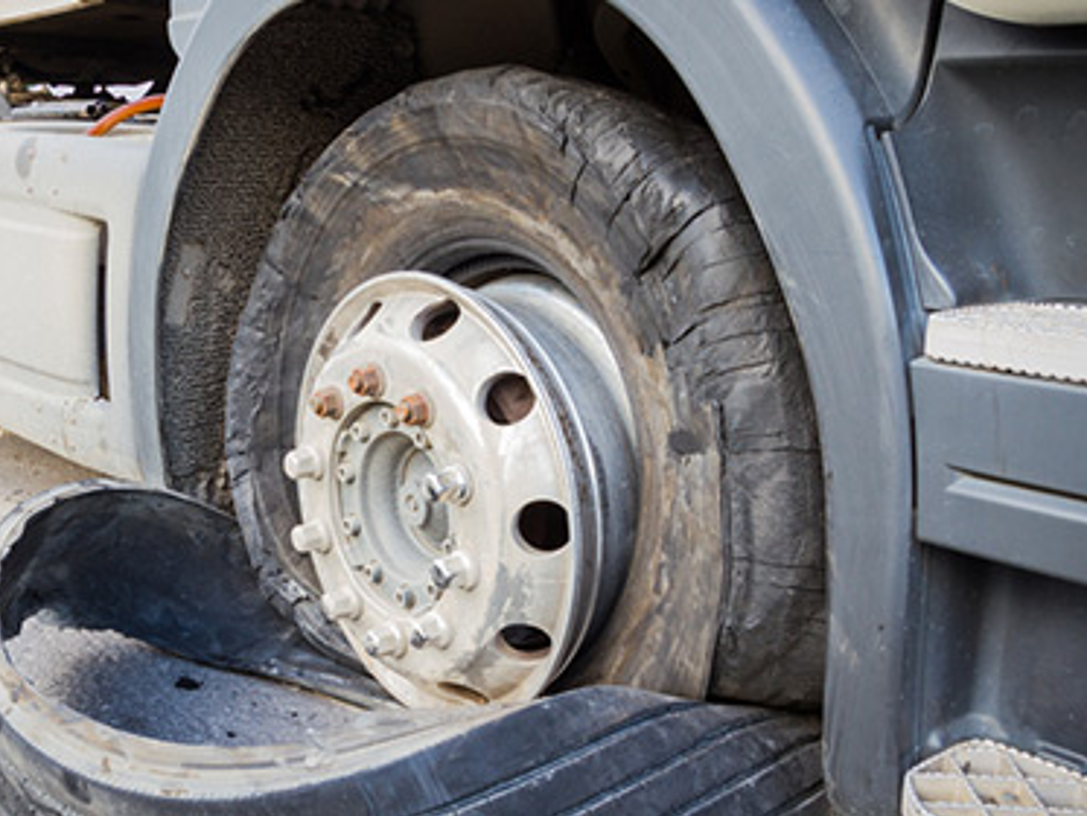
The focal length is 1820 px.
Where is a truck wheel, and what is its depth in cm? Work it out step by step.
Pixel: (531, 406)
Edges: (362, 120), (718, 697)
Apparent size = √((718 - 362)² + (697 - 120)²) = 678 px
Real size ≈ 85.3 cm
Depth = focal length · real size / apparent size = 1820 · 85.3 / 678 = 229.0 cm
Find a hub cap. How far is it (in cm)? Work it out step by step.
Pixel: (461, 482)
Edges: (447, 281), (476, 700)
Apparent size = √((476 - 447)² + (700 - 281)²) = 420 px
Real size ≈ 54.4 cm
Depth = focal length · real size / apparent size = 1820 · 54.4 / 420 = 235.7 cm
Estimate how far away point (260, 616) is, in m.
2.934
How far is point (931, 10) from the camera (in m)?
1.793
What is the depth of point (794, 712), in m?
2.110
